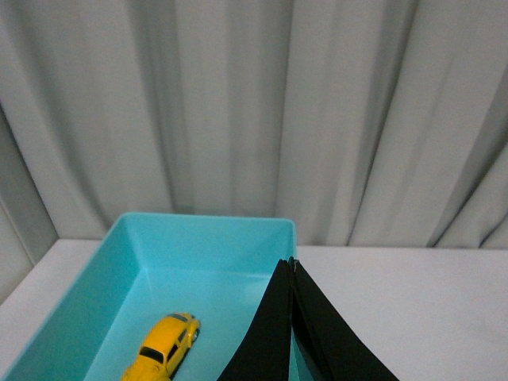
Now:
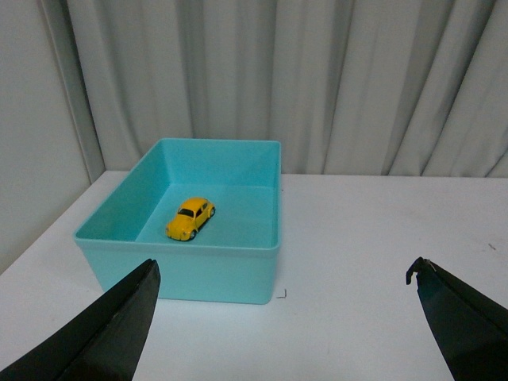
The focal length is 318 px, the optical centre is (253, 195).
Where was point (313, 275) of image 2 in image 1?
hidden
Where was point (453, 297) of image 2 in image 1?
on the gripper
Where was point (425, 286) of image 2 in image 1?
on the gripper
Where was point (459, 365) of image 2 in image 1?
on the gripper
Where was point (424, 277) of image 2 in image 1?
on the gripper
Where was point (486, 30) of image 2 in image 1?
out of view
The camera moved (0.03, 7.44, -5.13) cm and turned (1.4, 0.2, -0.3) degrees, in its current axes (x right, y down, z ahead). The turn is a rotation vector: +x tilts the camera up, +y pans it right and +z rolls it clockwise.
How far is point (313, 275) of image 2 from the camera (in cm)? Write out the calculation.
Same point in image 1: hidden, so can't triangulate
Estimated depth ≈ 44.9 cm
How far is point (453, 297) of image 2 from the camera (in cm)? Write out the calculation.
Same point in image 1: it moves with the camera, so can't triangulate
Estimated depth ≈ 8.2 cm
